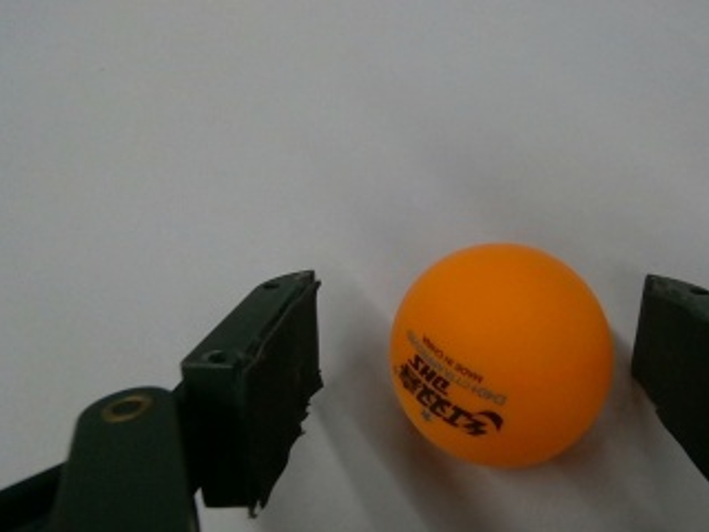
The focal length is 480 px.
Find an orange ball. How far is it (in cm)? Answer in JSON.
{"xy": [499, 331], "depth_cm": 7.3}
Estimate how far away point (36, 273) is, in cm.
12.4
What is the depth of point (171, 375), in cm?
11.0
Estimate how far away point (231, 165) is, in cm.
13.7
